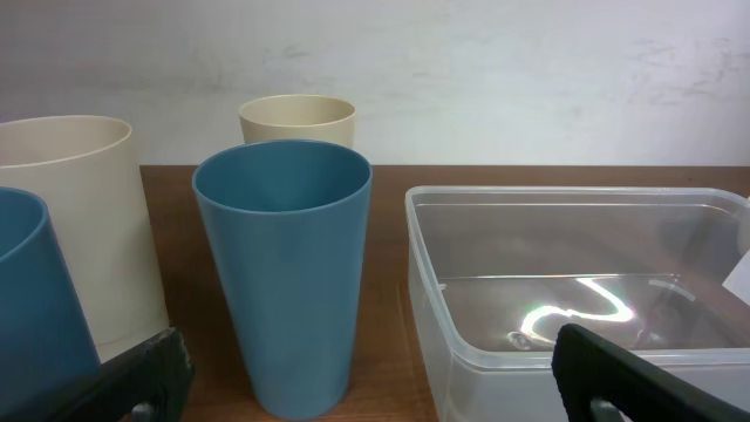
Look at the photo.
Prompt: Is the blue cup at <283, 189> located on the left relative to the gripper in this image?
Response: Yes

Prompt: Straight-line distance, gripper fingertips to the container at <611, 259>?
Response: 38.0 centimetres

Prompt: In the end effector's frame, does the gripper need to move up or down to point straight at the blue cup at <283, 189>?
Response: Down

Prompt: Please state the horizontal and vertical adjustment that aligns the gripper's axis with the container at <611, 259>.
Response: Right 24.1 centimetres / down 14.2 centimetres

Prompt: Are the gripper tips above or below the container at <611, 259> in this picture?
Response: Below

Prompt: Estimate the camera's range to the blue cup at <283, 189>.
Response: 24.7 centimetres

